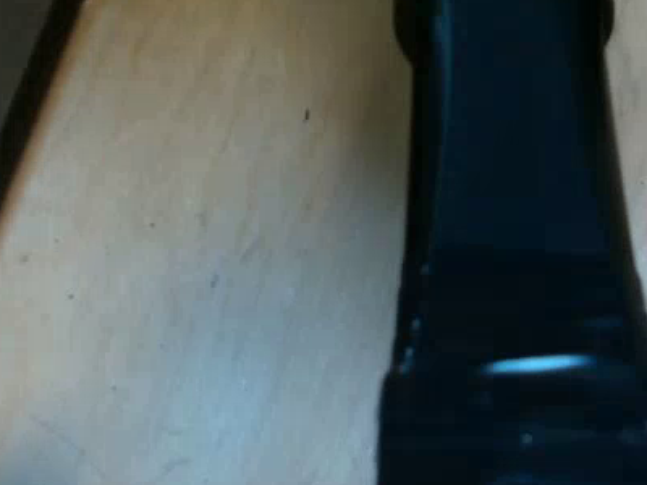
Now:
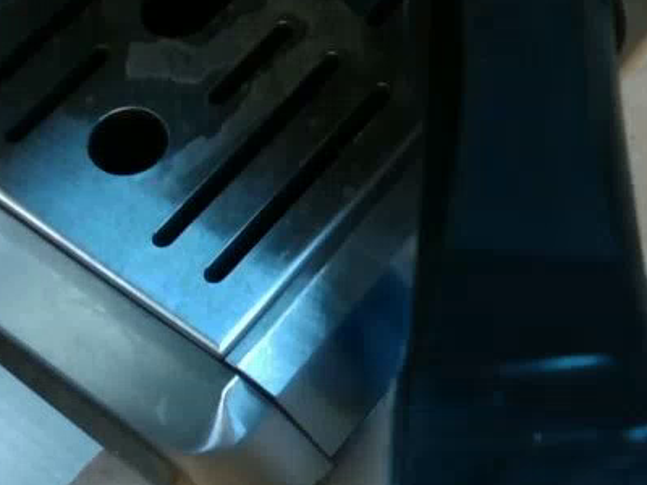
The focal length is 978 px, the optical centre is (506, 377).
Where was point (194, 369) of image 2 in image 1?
out of view
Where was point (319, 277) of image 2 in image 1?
out of view
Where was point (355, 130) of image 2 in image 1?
out of view
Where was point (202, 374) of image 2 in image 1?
out of view
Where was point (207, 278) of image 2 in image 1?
out of view
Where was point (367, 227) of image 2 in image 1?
out of view
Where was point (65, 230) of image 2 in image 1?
out of view
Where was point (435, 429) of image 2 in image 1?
moved
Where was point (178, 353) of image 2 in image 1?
out of view
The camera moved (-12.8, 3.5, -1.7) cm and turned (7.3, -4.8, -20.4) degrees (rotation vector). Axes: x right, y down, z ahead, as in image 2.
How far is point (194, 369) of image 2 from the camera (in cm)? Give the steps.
Match in image 1: out of view, so can't triangulate
Estimated depth ~ 22.1 cm
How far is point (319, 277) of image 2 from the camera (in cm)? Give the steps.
Match in image 1: out of view, so can't triangulate
Estimated depth ~ 22.9 cm
